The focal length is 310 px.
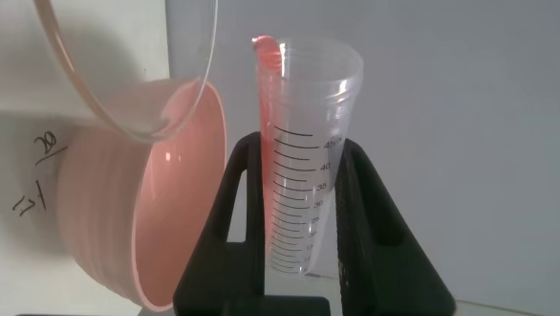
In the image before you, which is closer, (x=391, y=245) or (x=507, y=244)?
(x=391, y=245)

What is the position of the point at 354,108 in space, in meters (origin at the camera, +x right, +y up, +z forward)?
(0.070, 0.047, 0.298)

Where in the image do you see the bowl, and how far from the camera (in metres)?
(174, 234), 0.254 metres

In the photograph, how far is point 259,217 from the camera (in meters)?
0.09

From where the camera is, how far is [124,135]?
0.14m

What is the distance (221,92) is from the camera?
307mm

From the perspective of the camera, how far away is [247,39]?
283mm

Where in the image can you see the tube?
[301,184]

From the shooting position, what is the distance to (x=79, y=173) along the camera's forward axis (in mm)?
148

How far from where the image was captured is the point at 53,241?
0.18m

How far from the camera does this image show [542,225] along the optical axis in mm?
326

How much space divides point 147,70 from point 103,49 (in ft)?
0.20

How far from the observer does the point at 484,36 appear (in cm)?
25.9

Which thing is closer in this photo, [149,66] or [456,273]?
[149,66]

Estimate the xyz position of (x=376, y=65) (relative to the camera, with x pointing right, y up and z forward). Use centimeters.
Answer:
(8.5, 8.2, 27.9)

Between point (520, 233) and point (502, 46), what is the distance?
200mm

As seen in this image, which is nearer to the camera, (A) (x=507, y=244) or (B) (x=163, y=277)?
(B) (x=163, y=277)

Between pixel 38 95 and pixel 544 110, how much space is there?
14.95 inches
